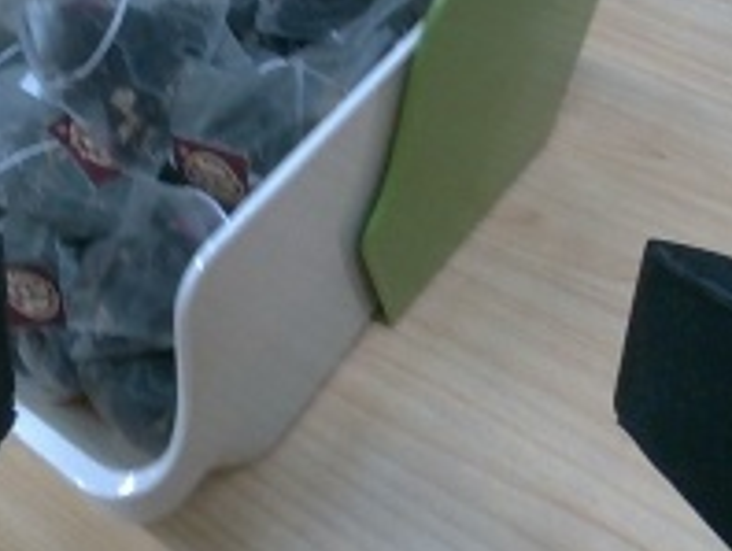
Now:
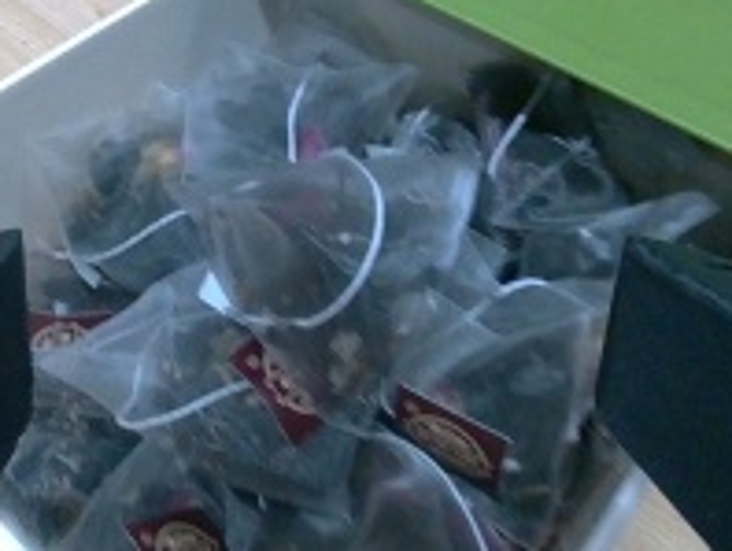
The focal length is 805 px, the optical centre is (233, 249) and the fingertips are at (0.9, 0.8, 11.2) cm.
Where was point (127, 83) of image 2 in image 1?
out of view
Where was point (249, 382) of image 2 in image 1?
[58, 142]
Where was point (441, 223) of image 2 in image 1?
[203, 16]
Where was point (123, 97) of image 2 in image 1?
out of view
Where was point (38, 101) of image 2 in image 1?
out of view
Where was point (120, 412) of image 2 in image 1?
out of view
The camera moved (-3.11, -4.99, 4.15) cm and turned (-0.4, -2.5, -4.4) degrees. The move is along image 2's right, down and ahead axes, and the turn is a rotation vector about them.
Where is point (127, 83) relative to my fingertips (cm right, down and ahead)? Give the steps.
Same point in image 1: out of view, so can't triangulate
Depth ≈ 18.8 cm
Right of the camera = (x − centre x) × depth / focal length = (127 − 233) × 18.8 / 805 = -2.5 cm
Down from the camera = (y − centre y) × depth / focal length = (83 − 249) × 18.8 / 805 = -3.9 cm
Offset = (right, down, depth) − fingertips = (-2.5, -3.9, 18.8) − (0.9, 0.8, 11.2) = (-3.4, -4.7, 7.6) cm
Is that point where the fingertips would close? no
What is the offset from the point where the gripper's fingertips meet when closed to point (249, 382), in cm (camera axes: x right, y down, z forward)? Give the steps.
Same point in image 1: (58, 142)
Lens distortion: small
With the camera's turn undone = (58, 142) rotated by (0.4, 2.5, 4.4) degrees = (103, 126)
Disparity in y = 126 − 382 = -256 px
Pixels from centre = 126 − 249 = -123 px
Depth = (focal length × move down − pixels from centre × move ahead) / disparity = (805 × (-4.99) − (-123) × 4.15) / (-256) = (-4016.95 − (-510.45)) / (-256) = -3506.5 / (-256) = 13.7 cm
Right of the camera = (x − centre x) × depth / focal length = (249 − 233) × 13.7 / 805 = 0.3 cm
Down from the camera = (y − centre y) × depth / focal length = (382 − 249) × 13.7 / 805 = 2.3 cm
Offset = (right, down, depth) − fingertips = (0.3, 2.3, 13.7) − (0.9, 0.8, 11.2) = (-0.6, 1.5, 2.5) cm
Is that point where the fingertips would close? no
